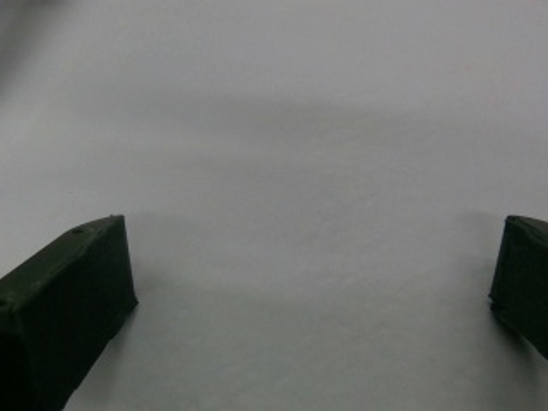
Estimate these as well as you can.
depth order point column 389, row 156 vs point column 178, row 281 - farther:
Point column 389, row 156
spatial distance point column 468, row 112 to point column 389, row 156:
0.036 metres
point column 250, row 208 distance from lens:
0.114 metres
